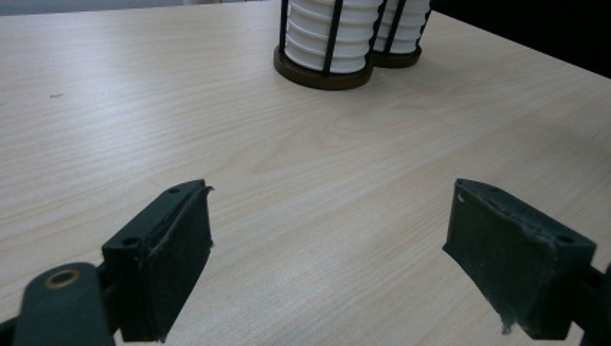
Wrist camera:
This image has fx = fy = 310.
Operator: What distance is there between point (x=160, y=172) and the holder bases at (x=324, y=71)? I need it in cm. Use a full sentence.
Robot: As the crow flies, point (x=160, y=172) to the holder bases at (x=324, y=71) is 17.2 cm.
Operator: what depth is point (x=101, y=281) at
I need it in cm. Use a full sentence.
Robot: The z-distance from the camera to point (x=101, y=281) is 6.3 cm.
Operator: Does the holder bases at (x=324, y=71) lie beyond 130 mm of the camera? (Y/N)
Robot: Y
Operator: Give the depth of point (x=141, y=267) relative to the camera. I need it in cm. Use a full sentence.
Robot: Point (x=141, y=267) is at a depth of 6.3 cm.
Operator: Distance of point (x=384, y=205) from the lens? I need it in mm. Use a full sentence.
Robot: From the lens, point (x=384, y=205) is about 201 mm away.
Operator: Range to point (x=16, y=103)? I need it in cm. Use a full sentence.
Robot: The camera sees point (x=16, y=103) at a depth of 22.9 cm.
